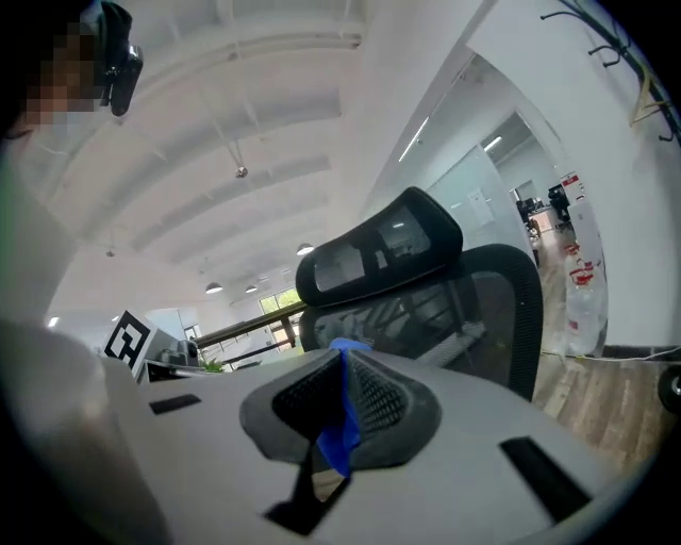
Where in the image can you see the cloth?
(343, 427)

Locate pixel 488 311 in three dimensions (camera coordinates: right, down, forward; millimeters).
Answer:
(224, 64, 198)

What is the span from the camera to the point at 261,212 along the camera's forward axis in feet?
13.030

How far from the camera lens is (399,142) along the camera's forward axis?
1391mm

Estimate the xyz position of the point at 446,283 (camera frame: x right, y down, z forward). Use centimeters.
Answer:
(16.9, 2.2, 24.3)

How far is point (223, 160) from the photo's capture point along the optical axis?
211.2 cm

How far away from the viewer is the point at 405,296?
0.939ft

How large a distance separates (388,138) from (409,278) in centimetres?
193.8

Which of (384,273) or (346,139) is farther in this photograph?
(346,139)

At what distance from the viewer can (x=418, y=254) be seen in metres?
0.247

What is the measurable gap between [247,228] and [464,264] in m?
5.230

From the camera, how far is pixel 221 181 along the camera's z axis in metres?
2.513

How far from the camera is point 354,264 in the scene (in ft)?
1.141

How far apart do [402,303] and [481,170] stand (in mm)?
3466

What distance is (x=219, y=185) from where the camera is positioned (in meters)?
2.585

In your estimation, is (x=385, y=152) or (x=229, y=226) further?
(x=229, y=226)

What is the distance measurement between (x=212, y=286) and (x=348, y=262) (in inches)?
212.40

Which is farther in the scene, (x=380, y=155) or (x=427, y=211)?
(x=380, y=155)
